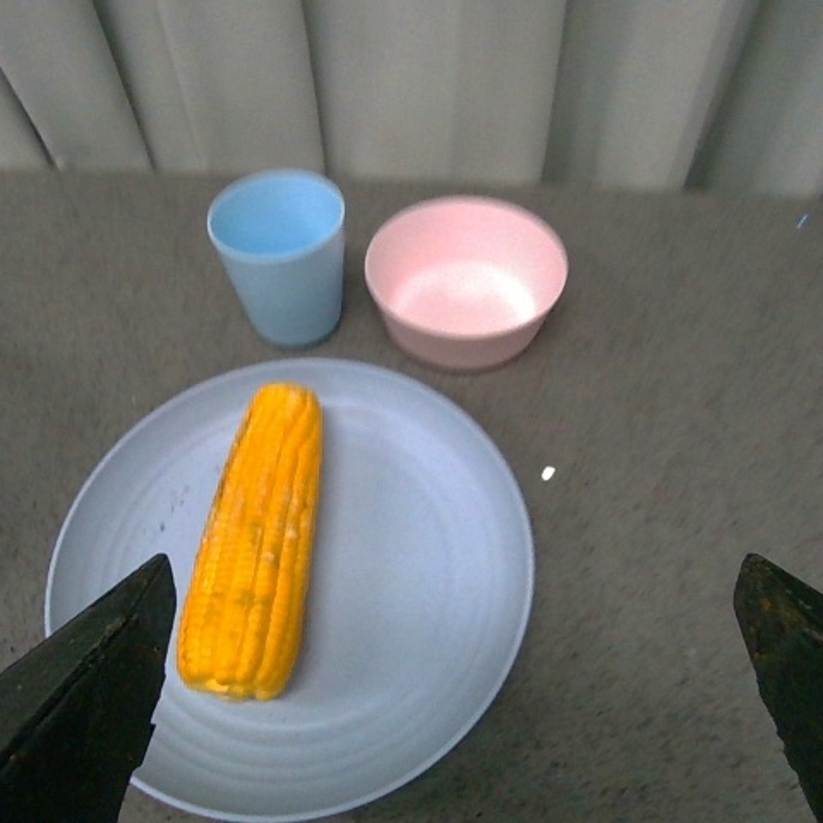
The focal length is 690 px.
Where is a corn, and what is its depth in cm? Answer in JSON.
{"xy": [239, 643], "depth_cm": 27.1}
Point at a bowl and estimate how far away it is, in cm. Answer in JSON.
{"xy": [467, 273], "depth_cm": 45.9}
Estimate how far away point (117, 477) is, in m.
0.350
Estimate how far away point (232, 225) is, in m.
0.399
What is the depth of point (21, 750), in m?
0.065
